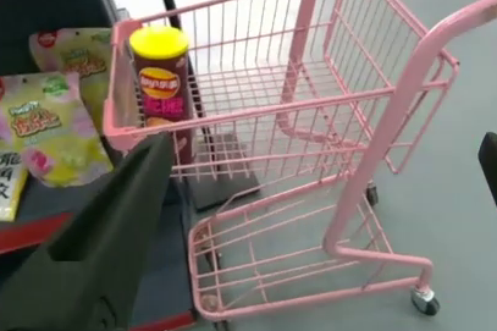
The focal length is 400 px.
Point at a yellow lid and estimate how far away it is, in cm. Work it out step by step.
Pixel: (158, 42)
Endpoints: (130, 42), (187, 42)
Size in pixels = 187 - 130 = 57 px
True size ≈ 6.8 cm
Distance = focal length * true size / size in pixels = 400 * 6.8 / 57 = 47.7 cm
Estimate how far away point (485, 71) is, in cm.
172.5
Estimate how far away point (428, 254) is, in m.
1.172
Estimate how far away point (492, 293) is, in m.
1.092
